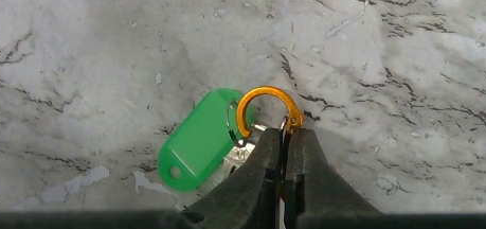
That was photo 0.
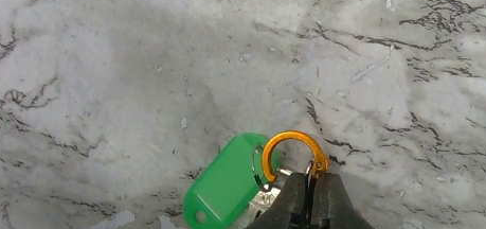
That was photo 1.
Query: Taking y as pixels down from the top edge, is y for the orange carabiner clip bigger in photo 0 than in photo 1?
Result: No
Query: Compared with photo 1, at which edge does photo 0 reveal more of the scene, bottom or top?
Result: Bottom
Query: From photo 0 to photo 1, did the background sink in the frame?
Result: Yes
